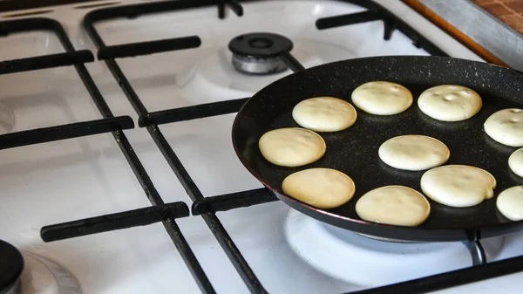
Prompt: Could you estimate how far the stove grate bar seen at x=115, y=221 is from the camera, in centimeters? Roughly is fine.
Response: roughly 81 centimeters

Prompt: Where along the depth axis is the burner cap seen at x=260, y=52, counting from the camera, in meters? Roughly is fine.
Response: roughly 1.09 meters

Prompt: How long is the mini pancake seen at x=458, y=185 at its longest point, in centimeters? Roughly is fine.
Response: roughly 6 centimeters

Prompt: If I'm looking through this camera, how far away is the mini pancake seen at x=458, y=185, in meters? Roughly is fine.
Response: roughly 0.86 meters

